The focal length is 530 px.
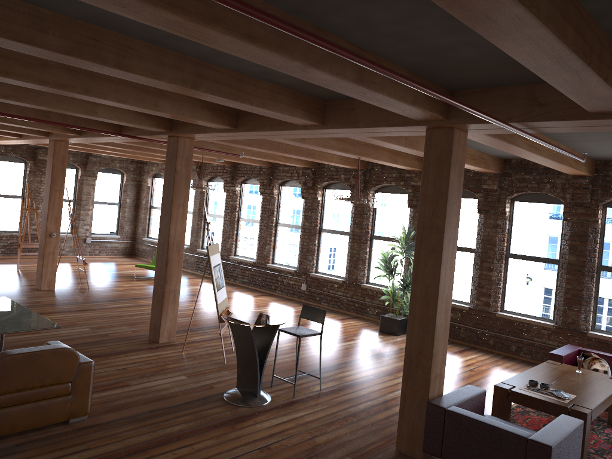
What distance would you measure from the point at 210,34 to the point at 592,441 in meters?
5.69

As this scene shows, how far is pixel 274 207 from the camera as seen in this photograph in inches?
524

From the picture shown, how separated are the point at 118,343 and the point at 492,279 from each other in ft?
20.6

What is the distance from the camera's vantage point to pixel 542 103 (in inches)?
166

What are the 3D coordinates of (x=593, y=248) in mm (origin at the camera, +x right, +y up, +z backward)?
(4555, -685, -8380)

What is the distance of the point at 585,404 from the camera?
5.22 metres

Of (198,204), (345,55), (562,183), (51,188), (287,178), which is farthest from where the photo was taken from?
(198,204)

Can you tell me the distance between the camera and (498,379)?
7645 mm

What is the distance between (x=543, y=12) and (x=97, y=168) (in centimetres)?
1600

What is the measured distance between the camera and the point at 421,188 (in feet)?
16.5

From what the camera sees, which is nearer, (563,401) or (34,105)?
(563,401)

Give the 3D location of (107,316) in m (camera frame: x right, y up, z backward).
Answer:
(-3.43, -1.93, -9.17)

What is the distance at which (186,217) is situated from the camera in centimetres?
801

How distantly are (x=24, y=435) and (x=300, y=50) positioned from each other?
4071mm

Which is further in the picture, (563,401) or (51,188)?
(51,188)

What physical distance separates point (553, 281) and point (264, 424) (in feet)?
19.1

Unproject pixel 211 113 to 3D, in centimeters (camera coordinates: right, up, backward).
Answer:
(-114, 111, -643)

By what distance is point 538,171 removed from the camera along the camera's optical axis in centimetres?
893

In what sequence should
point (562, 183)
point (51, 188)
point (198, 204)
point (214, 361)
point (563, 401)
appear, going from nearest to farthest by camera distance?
1. point (563, 401)
2. point (214, 361)
3. point (562, 183)
4. point (51, 188)
5. point (198, 204)

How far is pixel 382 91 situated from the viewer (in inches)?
157

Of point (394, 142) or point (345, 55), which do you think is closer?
point (345, 55)

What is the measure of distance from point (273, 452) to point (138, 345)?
3.59 m

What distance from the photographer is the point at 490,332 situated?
9309 millimetres
